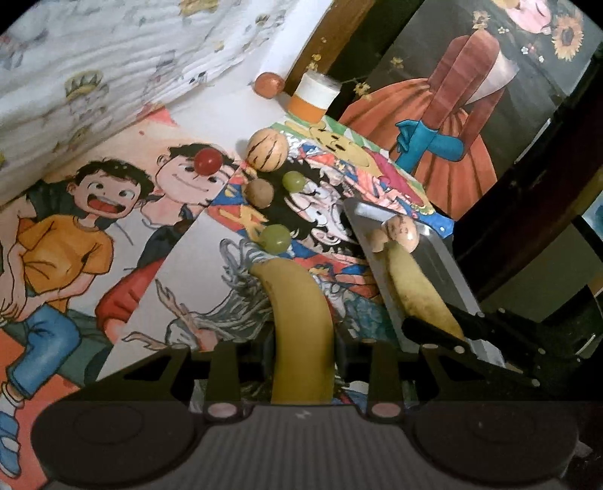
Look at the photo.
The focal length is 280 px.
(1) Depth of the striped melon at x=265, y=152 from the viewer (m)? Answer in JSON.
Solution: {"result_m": 0.301}
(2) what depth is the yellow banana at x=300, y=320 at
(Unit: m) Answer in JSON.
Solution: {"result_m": 0.141}
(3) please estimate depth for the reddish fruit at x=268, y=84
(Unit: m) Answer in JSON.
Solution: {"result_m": 0.507}
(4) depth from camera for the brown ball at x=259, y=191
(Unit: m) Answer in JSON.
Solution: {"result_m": 0.266}
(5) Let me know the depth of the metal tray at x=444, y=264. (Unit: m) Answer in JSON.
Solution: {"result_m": 0.405}
